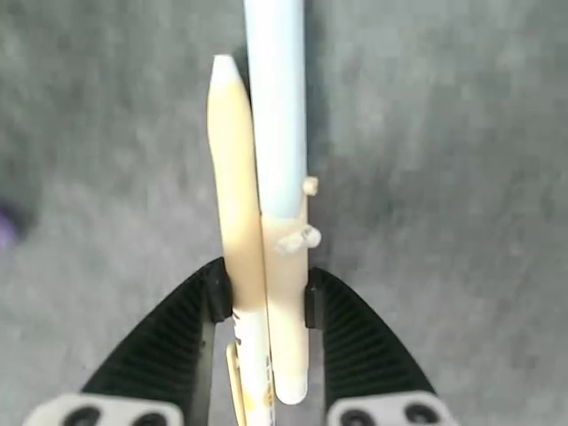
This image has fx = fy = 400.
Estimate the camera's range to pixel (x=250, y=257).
0.107 meters
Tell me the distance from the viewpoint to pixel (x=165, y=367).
0.085 meters
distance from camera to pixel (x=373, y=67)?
0.096 meters
